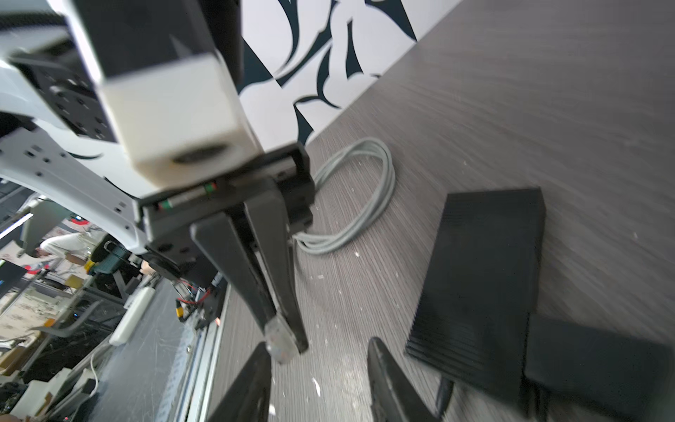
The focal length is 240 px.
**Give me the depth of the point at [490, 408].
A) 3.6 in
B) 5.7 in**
B)

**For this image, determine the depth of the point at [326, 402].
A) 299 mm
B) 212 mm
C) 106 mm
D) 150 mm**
B)

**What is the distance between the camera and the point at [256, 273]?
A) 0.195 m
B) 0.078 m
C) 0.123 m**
C)

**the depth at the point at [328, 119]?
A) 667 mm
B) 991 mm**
A)

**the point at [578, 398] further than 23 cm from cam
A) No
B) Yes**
A)

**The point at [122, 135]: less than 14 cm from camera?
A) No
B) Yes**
B)

